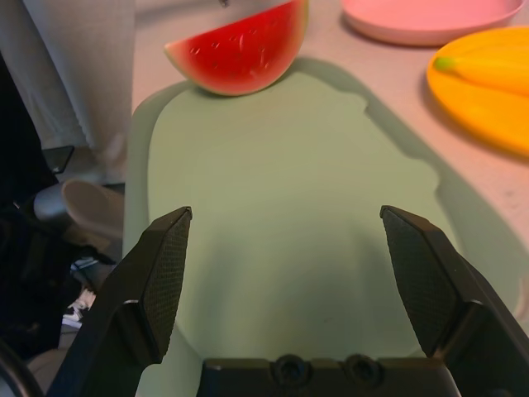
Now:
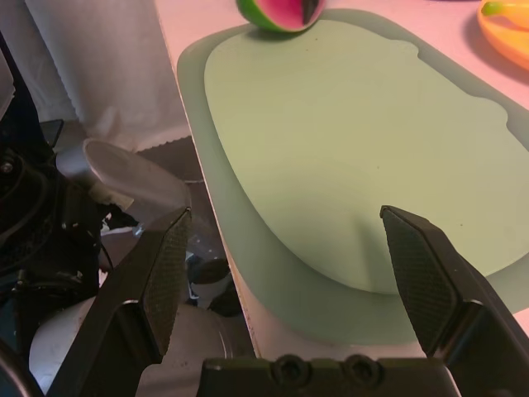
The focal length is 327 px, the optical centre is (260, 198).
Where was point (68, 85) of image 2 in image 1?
[79, 114]
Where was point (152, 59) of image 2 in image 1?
hidden
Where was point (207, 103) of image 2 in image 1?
[150, 156]
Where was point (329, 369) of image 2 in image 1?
on the gripper
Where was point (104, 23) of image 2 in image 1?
[114, 57]
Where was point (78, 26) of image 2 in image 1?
[91, 61]
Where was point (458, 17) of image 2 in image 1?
[416, 69]
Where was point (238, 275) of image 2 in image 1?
hidden
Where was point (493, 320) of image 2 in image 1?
on the gripper
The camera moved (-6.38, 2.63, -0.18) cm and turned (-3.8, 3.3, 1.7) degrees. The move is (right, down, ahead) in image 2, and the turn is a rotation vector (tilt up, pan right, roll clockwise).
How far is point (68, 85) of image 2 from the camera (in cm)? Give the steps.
In image 1: (79, 114)
Lens distortion: small
Corrected for the turn = (79, 114) rotated by (3.8, -3.3, -1.7) degrees = (47, 93)
Disparity in x = 47 - 68 = -21 px
Pixels from centre = 47 - 260 = -213 px
Depth = (focal length * move right - pixels from centre * move ahead) / disparity = (327 * (-6.38) - (-213) * (-0.18)) / (-21) = (-2086.26 - 38.34) / (-21) = -2124.6 / (-21) = 101.2 cm
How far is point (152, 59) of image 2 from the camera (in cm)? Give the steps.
In image 1: hidden, so can't triangulate
Depth ≈ 105.7 cm
